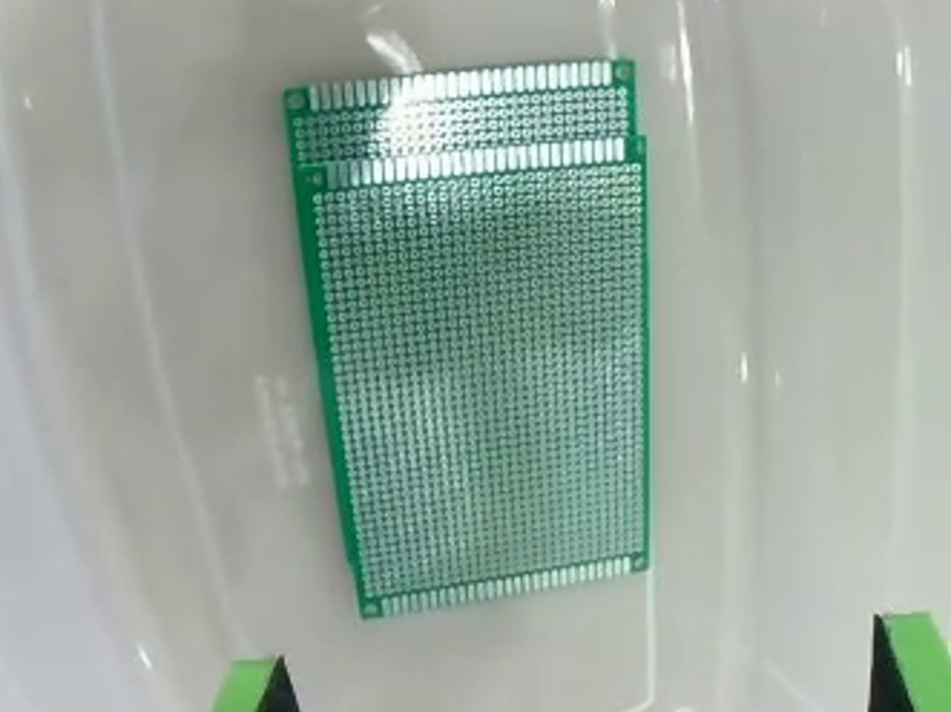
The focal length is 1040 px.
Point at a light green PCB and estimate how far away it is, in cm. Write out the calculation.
Pixel: (469, 199)
Opposite edges: (317, 354), (648, 314)
Size in pixels = √((648 − 317)² + (354 − 314)²) = 333 px
Actual size ≈ 8.3 cm
Distance from the camera = focal length × actual size ÷ size in pixels = 1040 × 8.3 ÷ 333 = 25.9 cm
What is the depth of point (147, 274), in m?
0.228
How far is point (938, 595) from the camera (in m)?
0.219
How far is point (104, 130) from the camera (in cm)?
21.4
